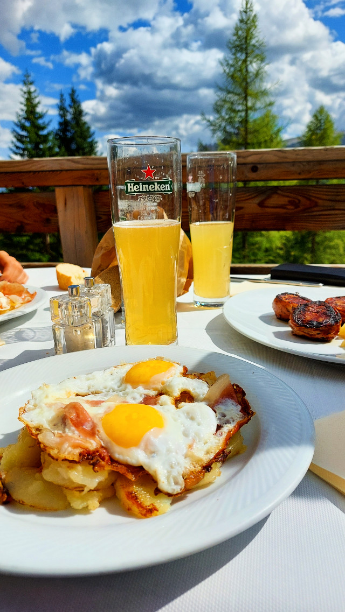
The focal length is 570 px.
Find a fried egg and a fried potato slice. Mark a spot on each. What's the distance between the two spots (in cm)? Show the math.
Fried egg: at (133, 420), depth ≈ 36.6 cm
Fried potato slice: at (75, 475), depth ≈ 33.8 cm
Offset in the image plane ≈ 4.3 cm
Depth offset = 36.6 − 33.8 = 2.8 cm
Straight-line distance = √(offset in the image plane² + depth offset²) = √(4.3² + 2.8²) = 5.1 cm
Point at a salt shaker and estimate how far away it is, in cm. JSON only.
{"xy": [101, 308], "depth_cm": 56.3}
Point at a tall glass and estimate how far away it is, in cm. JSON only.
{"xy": [146, 232], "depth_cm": 56.8}
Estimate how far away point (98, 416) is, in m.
0.371
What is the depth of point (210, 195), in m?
0.743
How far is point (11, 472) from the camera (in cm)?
35.1
